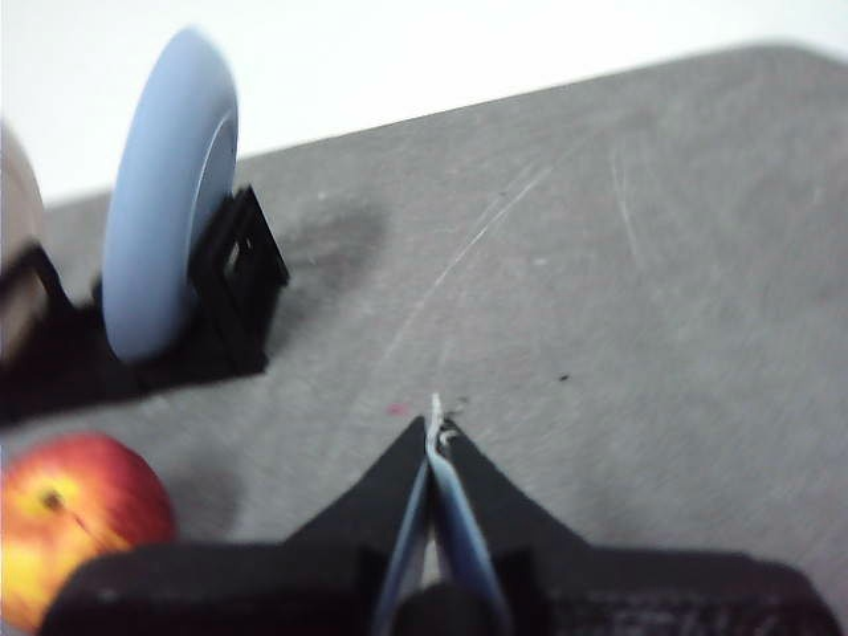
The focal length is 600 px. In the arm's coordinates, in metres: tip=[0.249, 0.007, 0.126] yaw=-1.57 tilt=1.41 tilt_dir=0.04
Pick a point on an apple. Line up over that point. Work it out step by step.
Apple: pixel (84, 497)
Spot straight below the gripper: below the picture
Offset right in the picture ≈ -0.150 m
Offset up in the picture ≈ 0.060 m
Picture right, in the arm's axes = (cos(yaw), sin(yaw)) = (cos(-1.57), sin(-1.57)) = (0.001, -1.000)
Picture up, in the arm's axes = (-sin(yaw), cos(yaw)) = (1.000, 0.001)
Move = offset right · picture right + offset up · picture up = -0.150 · (0.001, -1.000) + 0.060 · (1.000, 0.001) = (0.060, 0.150) m
New position = tip + move = (0.249, 0.007) + (0.060, 0.150) = (0.309, 0.157) m
Distance to move = √(0.060² + 0.150²) = 0.162 m
Lined up before moving (within 0.02 m)? 0.162 ≥ 0.02, so no
